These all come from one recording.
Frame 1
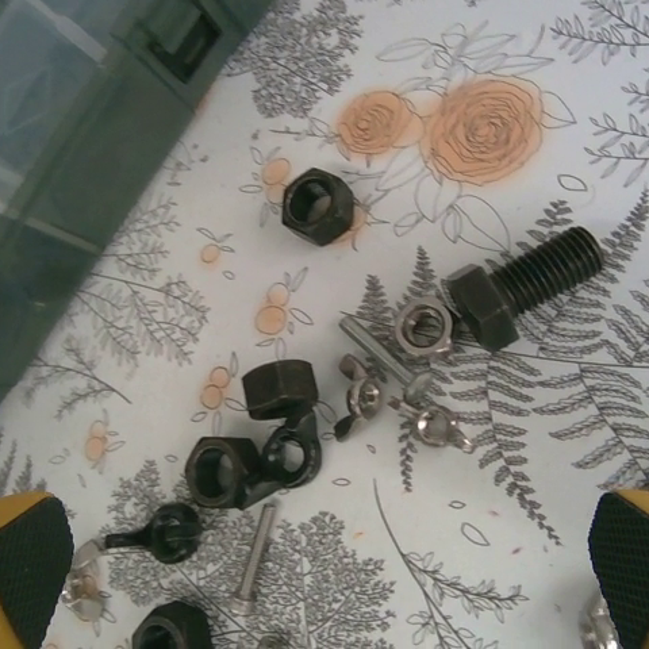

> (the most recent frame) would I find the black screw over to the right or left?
right
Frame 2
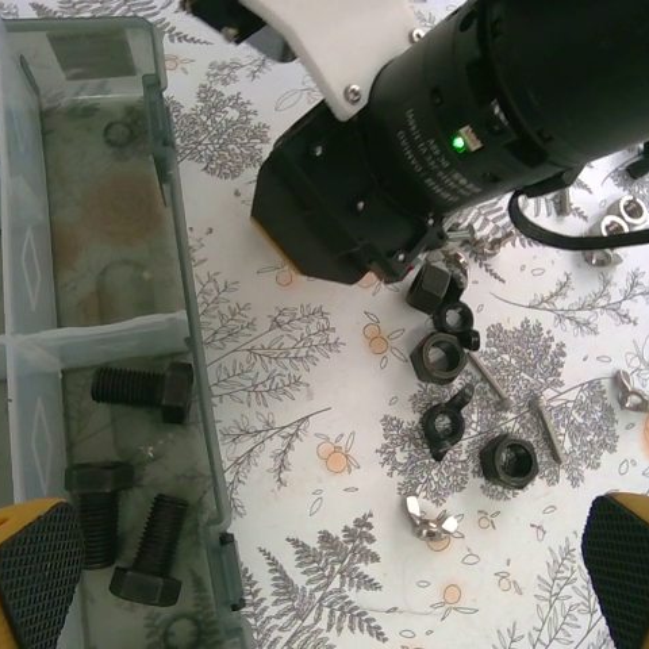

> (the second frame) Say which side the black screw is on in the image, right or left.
left
